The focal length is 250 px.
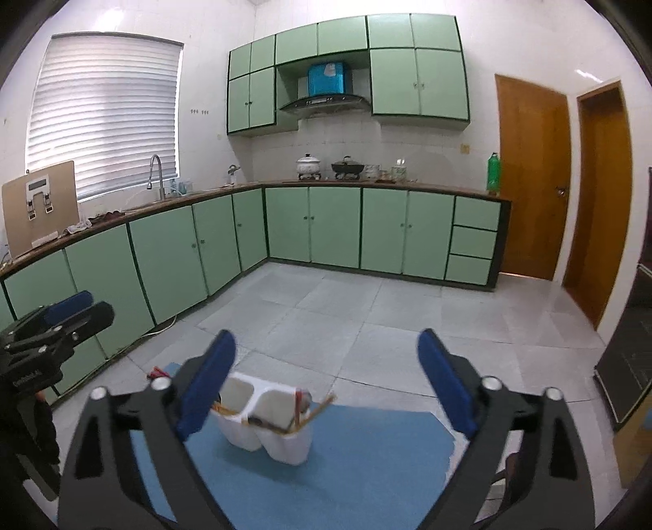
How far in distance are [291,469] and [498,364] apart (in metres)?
1.273

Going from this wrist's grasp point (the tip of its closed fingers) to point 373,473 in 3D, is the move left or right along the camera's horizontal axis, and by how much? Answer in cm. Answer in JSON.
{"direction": "right", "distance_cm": 6.9}

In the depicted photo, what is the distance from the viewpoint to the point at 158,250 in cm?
127.7

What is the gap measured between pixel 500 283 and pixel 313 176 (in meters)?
2.034

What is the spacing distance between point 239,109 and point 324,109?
89.9cm

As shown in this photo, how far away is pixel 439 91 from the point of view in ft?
4.695

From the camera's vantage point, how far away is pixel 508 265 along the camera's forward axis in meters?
2.090

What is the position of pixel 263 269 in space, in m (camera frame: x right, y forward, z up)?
(-0.595, 2.316, -0.029)

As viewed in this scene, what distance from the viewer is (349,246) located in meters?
2.119

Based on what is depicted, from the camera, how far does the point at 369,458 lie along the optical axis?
0.999ft

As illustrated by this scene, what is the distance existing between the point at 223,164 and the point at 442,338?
2.529m

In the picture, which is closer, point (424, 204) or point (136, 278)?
point (136, 278)

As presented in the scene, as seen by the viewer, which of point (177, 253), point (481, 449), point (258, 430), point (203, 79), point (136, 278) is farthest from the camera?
point (203, 79)

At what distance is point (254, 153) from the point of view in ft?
8.845

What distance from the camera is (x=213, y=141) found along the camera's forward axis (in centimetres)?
211.6

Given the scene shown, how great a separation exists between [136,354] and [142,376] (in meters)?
0.220

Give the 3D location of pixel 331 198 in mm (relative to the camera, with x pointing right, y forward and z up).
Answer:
(41, 2013, 559)

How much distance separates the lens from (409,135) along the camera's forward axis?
204.6 cm

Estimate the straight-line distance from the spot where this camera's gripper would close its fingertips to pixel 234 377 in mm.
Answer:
274

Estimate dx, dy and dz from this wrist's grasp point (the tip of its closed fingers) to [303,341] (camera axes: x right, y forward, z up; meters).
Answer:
(-0.133, 1.232, -0.384)

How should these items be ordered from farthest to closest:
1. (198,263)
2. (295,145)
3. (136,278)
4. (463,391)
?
(295,145), (198,263), (136,278), (463,391)

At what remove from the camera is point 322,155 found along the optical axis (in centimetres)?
242.4

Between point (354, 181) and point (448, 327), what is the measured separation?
1.343 meters

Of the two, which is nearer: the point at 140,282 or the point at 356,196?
the point at 140,282

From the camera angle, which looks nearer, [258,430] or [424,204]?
[258,430]

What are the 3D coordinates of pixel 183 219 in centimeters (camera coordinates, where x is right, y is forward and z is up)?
(-93.0, 141.0, 30.2)

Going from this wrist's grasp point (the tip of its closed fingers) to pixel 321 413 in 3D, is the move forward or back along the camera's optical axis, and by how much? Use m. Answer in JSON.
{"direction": "forward", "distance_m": 0.266}
